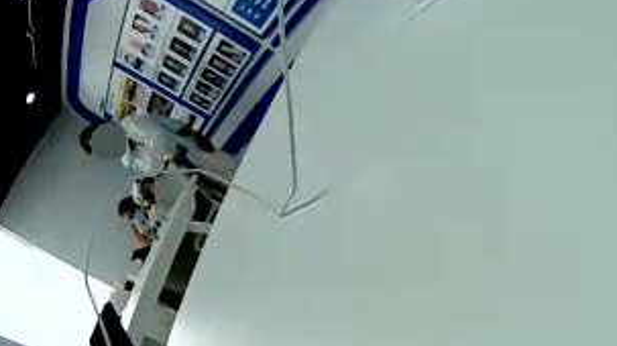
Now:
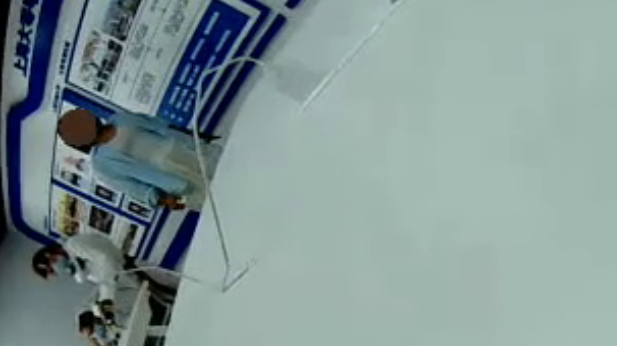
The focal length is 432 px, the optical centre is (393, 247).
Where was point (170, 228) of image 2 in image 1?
[233, 119]
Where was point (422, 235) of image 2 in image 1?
out of view
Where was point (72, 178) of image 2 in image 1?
[135, 62]
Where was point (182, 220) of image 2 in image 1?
[248, 112]
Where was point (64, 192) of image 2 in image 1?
[125, 75]
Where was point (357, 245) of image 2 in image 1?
[531, 217]
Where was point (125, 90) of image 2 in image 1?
out of view
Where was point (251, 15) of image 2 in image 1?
out of view
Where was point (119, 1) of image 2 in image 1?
out of view
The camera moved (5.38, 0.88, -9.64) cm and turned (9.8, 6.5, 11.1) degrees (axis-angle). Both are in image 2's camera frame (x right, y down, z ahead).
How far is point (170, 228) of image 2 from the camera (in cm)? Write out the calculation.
Same point in image 1: (233, 119)
Lens distortion: too large to triangulate
Depth ≈ 336.8 cm
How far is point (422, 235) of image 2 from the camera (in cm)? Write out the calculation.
Same point in image 1: out of view, so can't triangulate
Depth ≈ 20.6 cm
